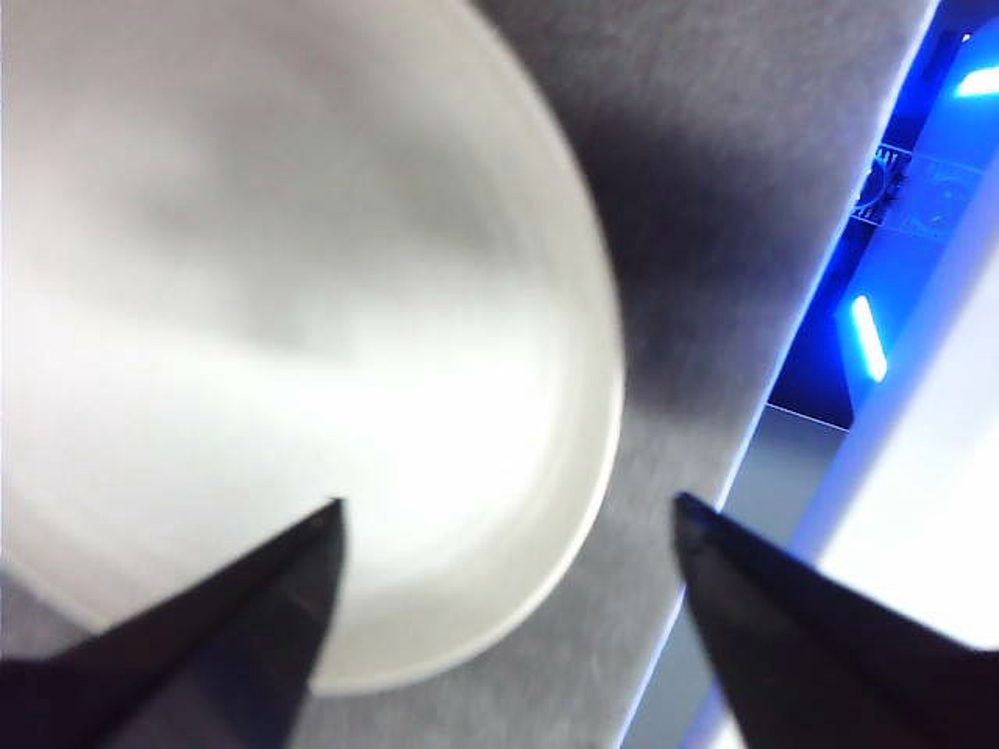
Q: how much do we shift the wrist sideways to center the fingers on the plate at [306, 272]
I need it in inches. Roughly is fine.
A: From here, 2 in to the left.
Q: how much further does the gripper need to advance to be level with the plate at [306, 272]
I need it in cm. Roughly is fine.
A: Around 5 cm to go.
